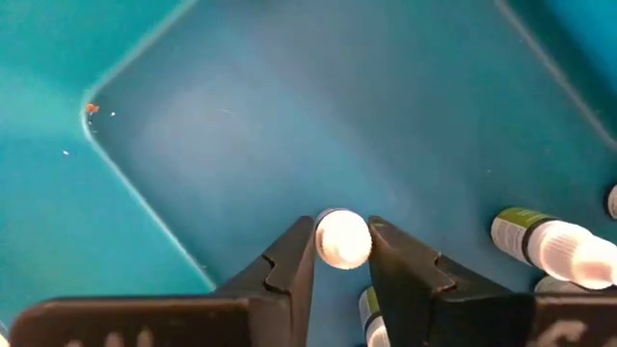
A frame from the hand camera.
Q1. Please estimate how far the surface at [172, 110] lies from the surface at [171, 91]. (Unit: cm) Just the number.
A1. 0.8

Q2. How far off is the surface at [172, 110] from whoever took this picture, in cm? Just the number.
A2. 13.3

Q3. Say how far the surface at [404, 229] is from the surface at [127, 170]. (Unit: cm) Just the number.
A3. 12.2

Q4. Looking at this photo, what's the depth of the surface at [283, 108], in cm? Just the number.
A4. 13.1

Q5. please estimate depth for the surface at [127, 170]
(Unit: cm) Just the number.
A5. 13.5

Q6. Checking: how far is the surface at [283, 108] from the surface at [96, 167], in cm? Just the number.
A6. 8.3

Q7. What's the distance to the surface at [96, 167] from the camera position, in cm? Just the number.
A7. 13.1

